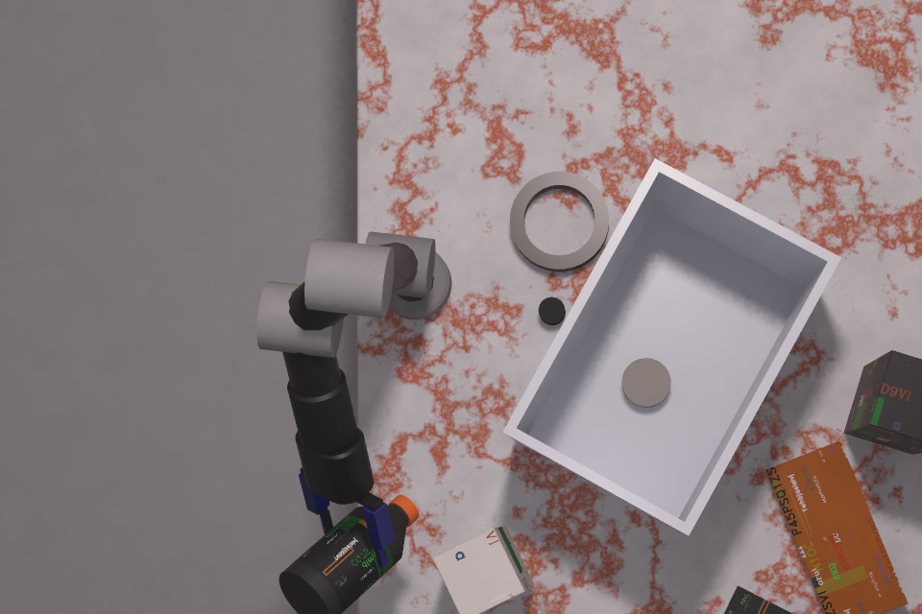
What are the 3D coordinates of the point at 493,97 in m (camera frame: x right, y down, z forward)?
(0.035, -0.228, 2.038)

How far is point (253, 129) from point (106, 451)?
51.1 cm

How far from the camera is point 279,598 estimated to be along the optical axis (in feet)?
8.668

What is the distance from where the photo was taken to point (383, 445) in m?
2.007

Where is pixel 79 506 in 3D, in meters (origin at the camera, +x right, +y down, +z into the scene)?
(-0.546, 0.285, 2.680)

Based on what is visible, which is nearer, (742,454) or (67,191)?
(742,454)

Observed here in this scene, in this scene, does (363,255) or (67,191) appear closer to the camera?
(363,255)

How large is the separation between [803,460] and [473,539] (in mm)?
381

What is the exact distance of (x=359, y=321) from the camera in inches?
79.66

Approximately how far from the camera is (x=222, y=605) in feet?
8.686

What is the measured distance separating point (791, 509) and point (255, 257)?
40.57 inches

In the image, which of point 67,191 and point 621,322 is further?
point 67,191

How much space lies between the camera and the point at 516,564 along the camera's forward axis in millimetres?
1849

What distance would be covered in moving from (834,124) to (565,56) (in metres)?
0.298

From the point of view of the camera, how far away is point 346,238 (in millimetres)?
2689

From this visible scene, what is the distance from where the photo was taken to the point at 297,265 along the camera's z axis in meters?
2.691

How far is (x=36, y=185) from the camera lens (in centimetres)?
273.6
